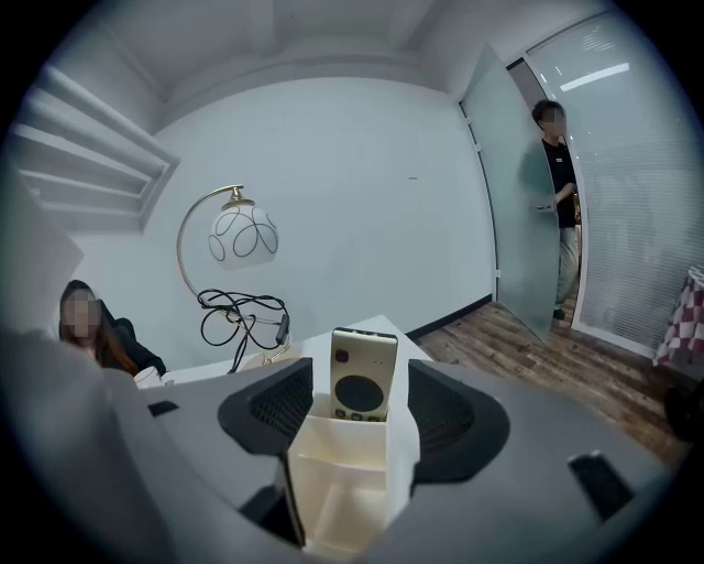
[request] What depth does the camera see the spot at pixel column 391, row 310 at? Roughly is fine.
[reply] 1.34 m
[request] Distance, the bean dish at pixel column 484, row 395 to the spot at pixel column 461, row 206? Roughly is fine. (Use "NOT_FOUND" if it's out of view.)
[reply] NOT_FOUND
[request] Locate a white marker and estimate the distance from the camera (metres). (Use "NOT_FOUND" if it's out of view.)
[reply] NOT_FOUND
